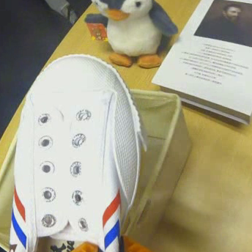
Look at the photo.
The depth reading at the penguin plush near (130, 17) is 36 centimetres.
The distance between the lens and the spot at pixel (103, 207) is 12 centimetres.
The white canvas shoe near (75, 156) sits 13 centimetres from the camera.
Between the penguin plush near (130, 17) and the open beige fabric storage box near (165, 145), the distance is 27 centimetres.
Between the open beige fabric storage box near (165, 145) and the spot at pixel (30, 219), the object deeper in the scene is the open beige fabric storage box near (165, 145).
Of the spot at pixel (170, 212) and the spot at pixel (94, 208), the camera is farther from the spot at pixel (170, 212).
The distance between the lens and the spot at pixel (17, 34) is 90 centimetres.
